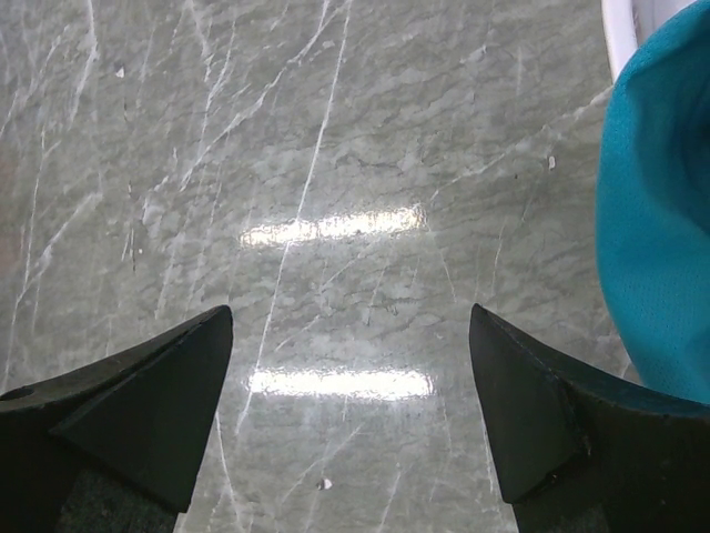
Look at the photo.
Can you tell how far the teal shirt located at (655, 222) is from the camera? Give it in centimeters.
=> 12.8
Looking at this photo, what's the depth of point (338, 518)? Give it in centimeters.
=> 30.9
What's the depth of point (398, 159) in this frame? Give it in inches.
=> 11.5
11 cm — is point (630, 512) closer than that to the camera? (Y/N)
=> Y
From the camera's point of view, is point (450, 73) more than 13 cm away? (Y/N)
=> Y
